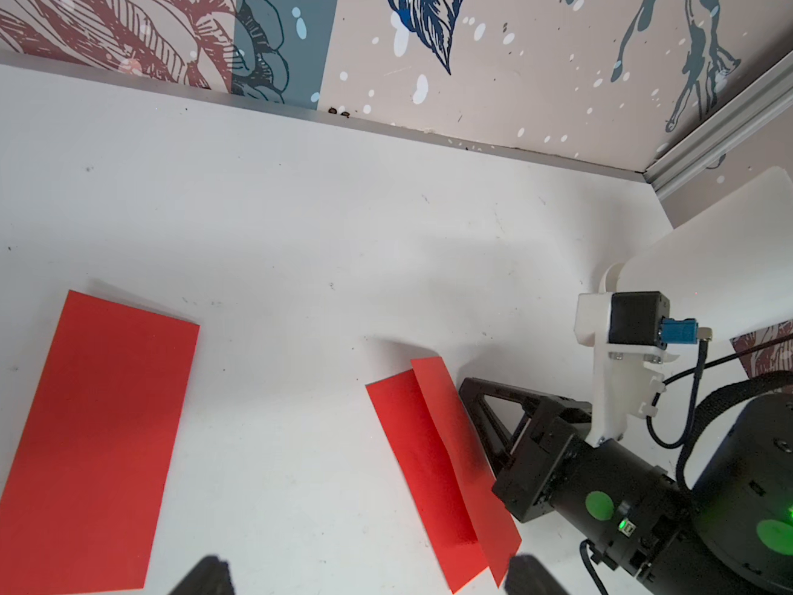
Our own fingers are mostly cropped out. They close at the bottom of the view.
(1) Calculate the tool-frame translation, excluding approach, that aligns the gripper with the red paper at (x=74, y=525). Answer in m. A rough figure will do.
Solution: Shift 0.15 m left and 0.08 m down.
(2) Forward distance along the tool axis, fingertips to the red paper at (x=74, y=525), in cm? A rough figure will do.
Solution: 8 cm along the approach axis.
